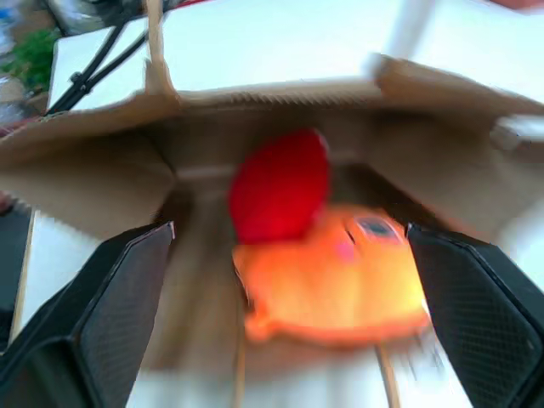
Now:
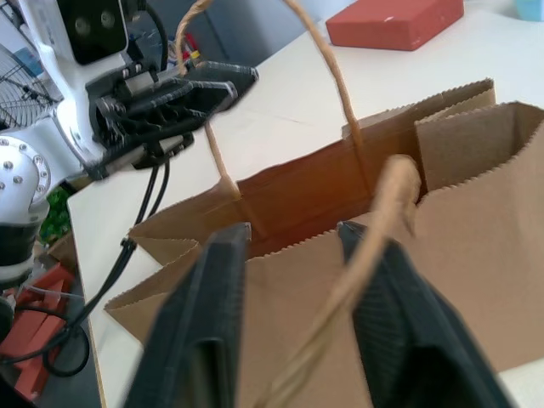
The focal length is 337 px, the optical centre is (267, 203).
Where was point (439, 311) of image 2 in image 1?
on the gripper
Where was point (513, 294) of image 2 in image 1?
out of view
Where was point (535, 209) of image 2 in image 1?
out of view
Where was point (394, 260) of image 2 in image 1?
on the gripper
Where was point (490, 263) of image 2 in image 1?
out of view
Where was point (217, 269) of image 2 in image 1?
on the gripper
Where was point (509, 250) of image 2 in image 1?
out of view
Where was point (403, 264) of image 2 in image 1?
on the gripper
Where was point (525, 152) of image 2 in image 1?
out of view
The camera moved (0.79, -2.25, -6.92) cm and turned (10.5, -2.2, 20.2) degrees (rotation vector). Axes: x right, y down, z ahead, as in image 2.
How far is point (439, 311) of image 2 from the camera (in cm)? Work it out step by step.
Same point in image 1: it moves with the camera, so can't triangulate
Depth ≈ 6.3 cm
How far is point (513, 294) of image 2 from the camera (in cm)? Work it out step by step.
Same point in image 1: out of view, so can't triangulate
Depth ≈ 14.0 cm
